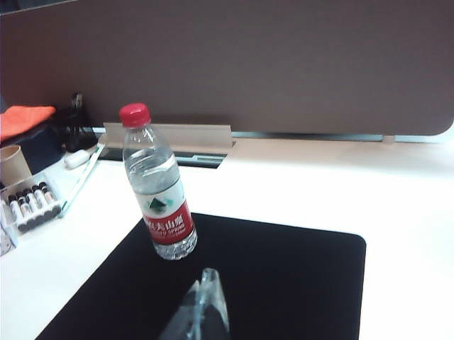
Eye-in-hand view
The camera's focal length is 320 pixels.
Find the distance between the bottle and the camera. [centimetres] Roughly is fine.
40 cm
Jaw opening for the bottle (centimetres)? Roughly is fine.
6 cm
